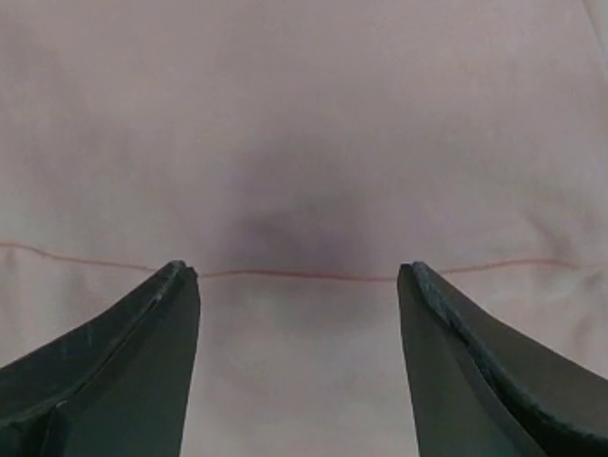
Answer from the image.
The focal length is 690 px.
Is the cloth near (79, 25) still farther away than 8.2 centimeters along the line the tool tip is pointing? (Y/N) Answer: N.
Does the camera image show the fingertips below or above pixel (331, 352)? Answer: Above.
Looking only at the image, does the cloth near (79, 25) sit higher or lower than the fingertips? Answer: Higher.
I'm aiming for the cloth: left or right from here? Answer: Left.
